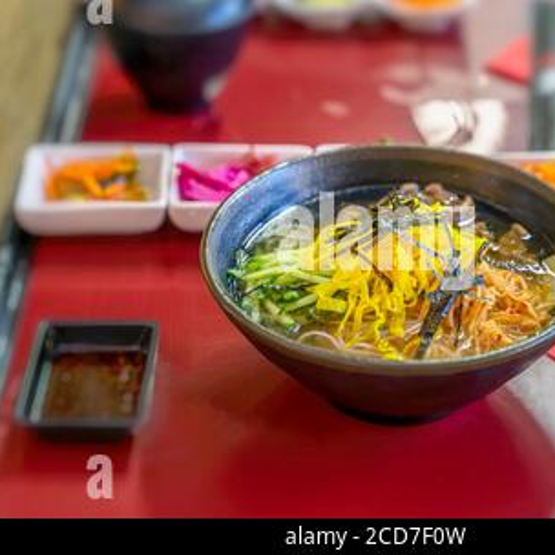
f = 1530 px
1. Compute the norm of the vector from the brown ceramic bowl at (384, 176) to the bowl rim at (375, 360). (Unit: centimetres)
17 cm
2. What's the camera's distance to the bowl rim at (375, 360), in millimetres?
Depth: 705 mm.
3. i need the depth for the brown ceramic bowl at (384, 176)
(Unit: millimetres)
The depth is 849 mm.
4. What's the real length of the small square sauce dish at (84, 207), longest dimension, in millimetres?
close to 91 mm
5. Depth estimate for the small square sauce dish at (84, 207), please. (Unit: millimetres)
Estimated at 905 mm.
